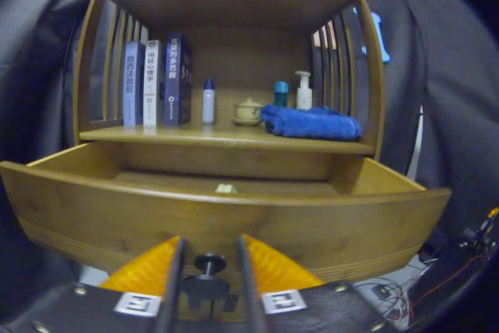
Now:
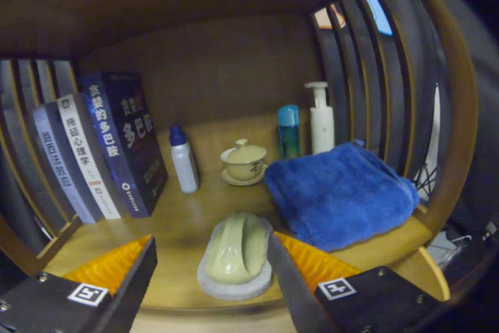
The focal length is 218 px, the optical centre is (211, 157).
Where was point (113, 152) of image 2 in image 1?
[172, 76]
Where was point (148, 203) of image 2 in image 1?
[180, 117]
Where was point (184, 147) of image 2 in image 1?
[212, 91]
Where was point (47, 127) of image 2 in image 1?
[134, 53]
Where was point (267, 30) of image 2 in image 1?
[281, 39]
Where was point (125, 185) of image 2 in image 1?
[171, 98]
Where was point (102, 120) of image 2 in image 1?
[173, 57]
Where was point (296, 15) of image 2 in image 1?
[301, 35]
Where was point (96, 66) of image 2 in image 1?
[165, 38]
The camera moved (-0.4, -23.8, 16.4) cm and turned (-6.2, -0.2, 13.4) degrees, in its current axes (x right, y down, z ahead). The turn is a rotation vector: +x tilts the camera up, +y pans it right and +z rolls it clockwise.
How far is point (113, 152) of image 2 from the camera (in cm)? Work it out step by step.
Match in image 1: (172, 76)
Lens distortion: too large to triangulate
Depth by eye ≈ 29.6 cm
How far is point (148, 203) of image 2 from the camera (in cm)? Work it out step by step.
Match in image 1: (180, 117)
Lens distortion: too large to triangulate
Depth by eye ≈ 34.6 cm
